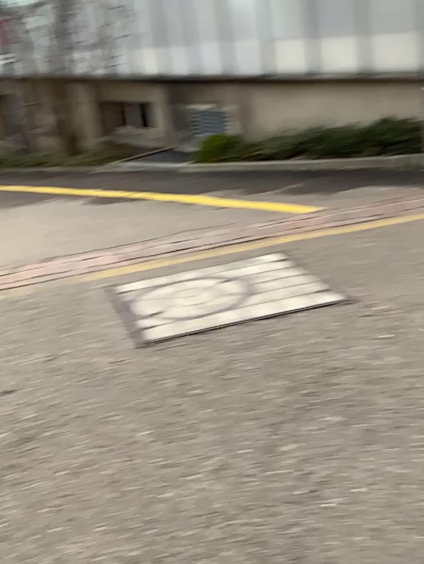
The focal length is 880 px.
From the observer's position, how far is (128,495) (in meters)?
2.97

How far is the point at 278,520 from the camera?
107 inches

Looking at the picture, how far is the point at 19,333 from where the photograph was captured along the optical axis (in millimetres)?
4708

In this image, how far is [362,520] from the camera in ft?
8.71

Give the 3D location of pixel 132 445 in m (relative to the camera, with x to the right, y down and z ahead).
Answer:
(-0.30, 0.62, 3.32)

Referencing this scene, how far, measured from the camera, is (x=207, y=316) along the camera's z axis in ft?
15.0

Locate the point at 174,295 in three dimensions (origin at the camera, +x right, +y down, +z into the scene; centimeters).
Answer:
(-21, 8, 497)

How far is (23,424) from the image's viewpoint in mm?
3616

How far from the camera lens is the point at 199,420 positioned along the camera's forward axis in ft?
11.3

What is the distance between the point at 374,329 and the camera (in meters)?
4.16

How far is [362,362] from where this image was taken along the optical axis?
3.80m
